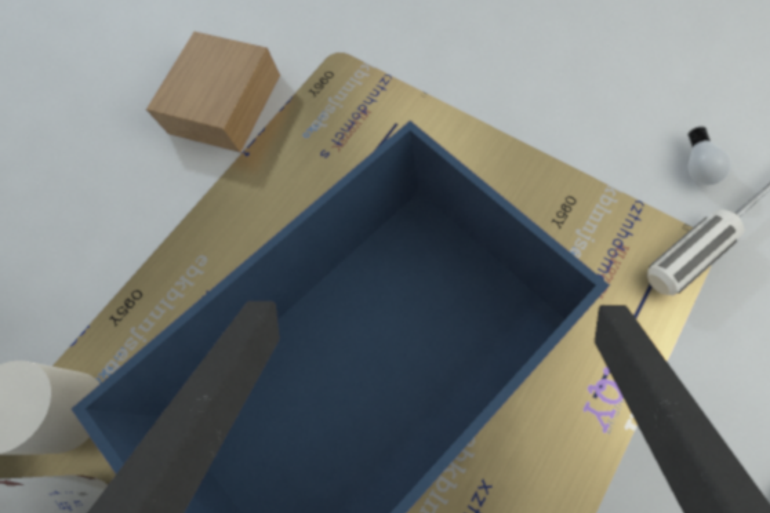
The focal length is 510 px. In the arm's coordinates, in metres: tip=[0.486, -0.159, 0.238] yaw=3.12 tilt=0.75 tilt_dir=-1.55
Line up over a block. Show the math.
Block: at (215, 91)
Where the gripper would land if lowered vertically: (448, 390)
Error right in the image ≈ -0.155 m
Error up in the image ≈ 0.188 m
Image right, in the arm's axes = (cos(yaw), sin(yaw)) = (cos(3.12), sin(3.12)) = (-1.000, 0.022)
Image up, in the arm's axes = (-sin(yaw), cos(yaw)) = (-0.022, -1.000)
Move = error right * image right + error up * image up = -0.155 * (-1.000, 0.022) + 0.188 * (-0.022, -1.000) = (0.151, -0.191) m
New position = tip + move = (0.486, -0.159) + (0.151, -0.191) = (0.637, -0.350) m
Length of the move = sqrt(0.151^2 + (-0.191)^2) = 0.243 m
Lined up already (within 0.02 m)? 0.243 >= 0.02, so no
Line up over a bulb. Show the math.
Bulb: at (707, 159)
Where the gripper would land if lowered vertically: (448, 390)
Error right in the image ≈ 0.161 m
Error up in the image ≈ 0.138 m
Image right, in the arm's axes = (cos(yaw), sin(yaw)) = (cos(3.12), sin(3.12)) = (-1.000, 0.022)
Image up, in the arm's axes = (-sin(yaw), cos(yaw)) = (-0.022, -1.000)
Move = error right * image right + error up * image up = 0.161 * (-1.000, 0.022) + 0.138 * (-0.022, -1.000) = (-0.164, -0.134) m
New position = tip + move = (0.486, -0.159) + (-0.164, -0.134) = (0.322, -0.293) m
Length of the move = sqrt((-0.164)^2 + (-0.134)^2) = 0.212 m
Lined up already (within 0.02 m)? 0.212 >= 0.02, so no
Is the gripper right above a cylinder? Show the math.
Cylinder: at (40, 408)
Where the gripper would land if lowered vertically: (448, 390)
Error right in the image ≈ -0.201 m
Error up in the image ≈ -0.015 m
Image right, in the arm's axes = (cos(yaw), sin(yaw)) = (cos(3.12), sin(3.12)) = (-1.000, 0.022)
Image up, in the arm's axes = (-sin(yaw), cos(yaw)) = (-0.022, -1.000)
Move = error right * image right + error up * image up = -0.201 * (-1.000, 0.022) + (-0.015) * (-0.022, -1.000) = (0.201, 0.011) m
New position = tip + move = (0.486, -0.159) + (0.201, 0.011) = (0.687, -0.148) m
Length of the move = sqrt(0.201^2 + 0.011^2) = 0.201 m
Lined up (within 0.02 m)? 0.201 >= 0.02, so no
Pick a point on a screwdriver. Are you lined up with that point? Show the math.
Screwdriver: at (707, 242)
Where the gripper would land if lowered vertically: (448, 390)
Error right in the image ≈ 0.151 m
Error up in the image ≈ 0.082 m
Image right, in the arm's axes = (cos(yaw), sin(yaw)) = (cos(3.12), sin(3.12)) = (-1.000, 0.022)
Image up, in the arm's axes = (-sin(yaw), cos(yaw)) = (-0.022, -1.000)
Move = error right * image right + error up * image up = 0.151 * (-1.000, 0.022) + 0.082 * (-0.022, -1.000) = (-0.153, -0.079) m
New position = tip + move = (0.486, -0.159) + (-0.153, -0.079) = (0.333, -0.238) m
Length of the move = sqrt((-0.153)^2 + (-0.079)^2) = 0.172 m
Lined up (within 0.02 m)? 0.172 >= 0.02, so no
